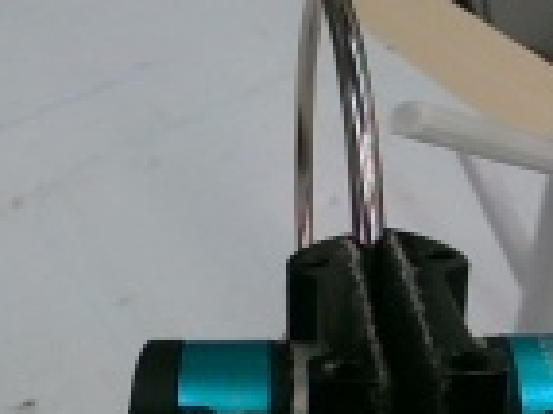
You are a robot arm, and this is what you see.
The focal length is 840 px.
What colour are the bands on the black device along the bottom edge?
turquoise blue

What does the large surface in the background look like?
a plain pale grey surface with a few faint marks

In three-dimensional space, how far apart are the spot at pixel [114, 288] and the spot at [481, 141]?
Just about 21.8 centimetres.

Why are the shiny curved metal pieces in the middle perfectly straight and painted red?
They aren't straight or red; they are curved and silvery.

